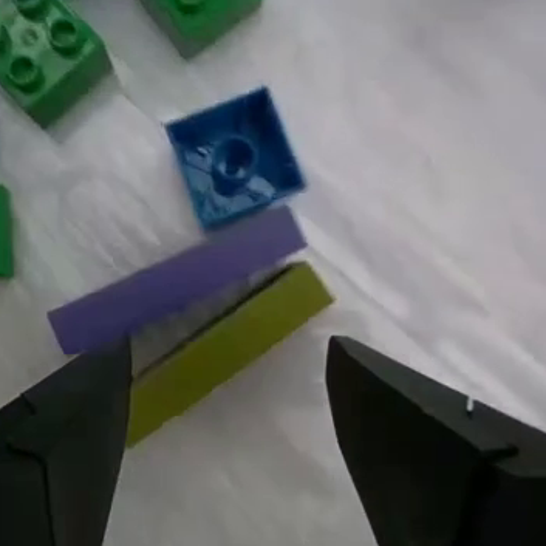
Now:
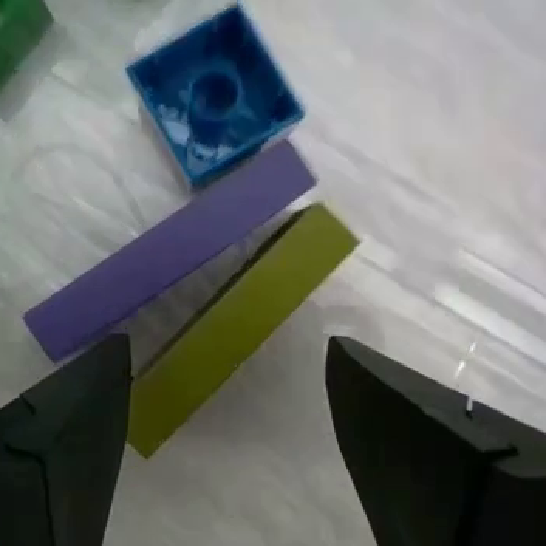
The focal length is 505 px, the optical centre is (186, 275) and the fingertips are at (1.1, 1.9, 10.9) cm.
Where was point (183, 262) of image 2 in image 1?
[188, 290]
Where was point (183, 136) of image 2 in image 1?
[203, 186]
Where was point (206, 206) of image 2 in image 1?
[214, 248]
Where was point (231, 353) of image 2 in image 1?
[217, 371]
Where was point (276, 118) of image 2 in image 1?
[283, 185]
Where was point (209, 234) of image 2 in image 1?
[213, 270]
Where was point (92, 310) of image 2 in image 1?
[106, 318]
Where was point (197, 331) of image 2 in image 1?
[192, 348]
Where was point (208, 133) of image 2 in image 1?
[224, 187]
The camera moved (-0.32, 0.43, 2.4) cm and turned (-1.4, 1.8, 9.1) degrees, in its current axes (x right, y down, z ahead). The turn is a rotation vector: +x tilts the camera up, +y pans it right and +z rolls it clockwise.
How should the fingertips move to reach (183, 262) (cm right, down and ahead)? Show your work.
Same point in image 1: (188, 290)
Lens distortion: small
Corrected for the turn = (188, 290) rotated by (1.4, -1.8, -9.1) degrees = (174, 278)
Disparity in y = 278 - 262 = 16 px
Pixels from centre = 278 - 275 = 3 px
Depth = (focal length * move down - pixels from centre * move ahead) / disparity = (505 * 0.43 - 3 * 2.4) / 16 = (217.15 - 7.2) / 16 = 209.95 / 16 = 13.1 cm
Right of the camera = (x - centre x) * depth / focal length = (183 - 186) * 13.1 / 505 = -0.1 cm
Down from the camera = (y - centre y) * depth / focal length = (262 - 275) * 13.1 / 505 = -0.3 cm
From the fingertips = (right, down, depth) - fingertips = (-0.1, -0.3, 13.1) - (1.1, 1.9, 10.9) = (-1.2, -2.2, 2.2) cm
Is that point where the fingertips would close? no
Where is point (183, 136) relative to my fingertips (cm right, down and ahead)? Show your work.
Same point in image 1: (203, 186)
Lens distortion: small
Corrected for the turn = (203, 186) rotated by (1.4, -1.8, -9.1) degrees = (172, 173)
Disparity in y = 173 - 136 = 37 px
Pixels from centre = 173 - 275 = -102 px
Depth = (focal length * move down - pixels from centre * move ahead) / disparity = (505 * 0.43 - (-102) * 2.4) / 37 = (217.15 - (-244.8)) / 37 = 461.95 / 37 = 12.5 cm
Right of the camera = (x - centre x) * depth / focal length = (183 - 186) * 12.5 / 505 = -0.1 cm
Down from the camera = (y - centre y) * depth / focal length = (136 - 275) * 12.5 / 505 = -3.4 cm
From the fingertips = (right, down, depth) - fingertips = (-0.1, -3.4, 12.5) - (1.1, 1.9, 10.9) = (-1.2, -5.3, 1.6) cm
Is that point where the fingertips would close? no
